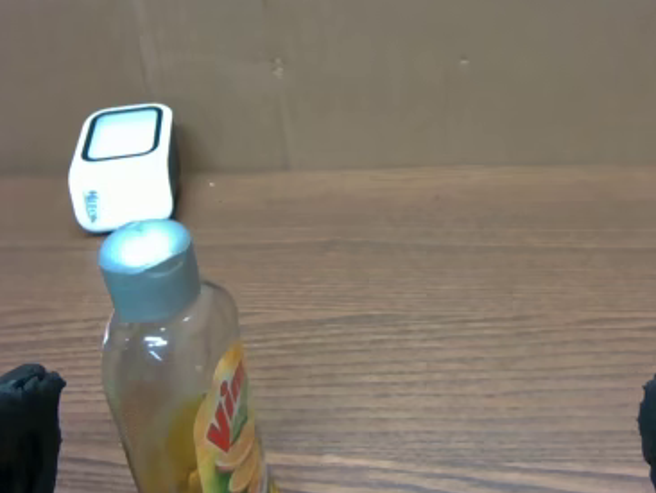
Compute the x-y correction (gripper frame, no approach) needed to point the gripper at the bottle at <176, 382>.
left 6.6 cm and down 7.6 cm
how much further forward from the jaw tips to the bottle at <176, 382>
about 8.3 cm
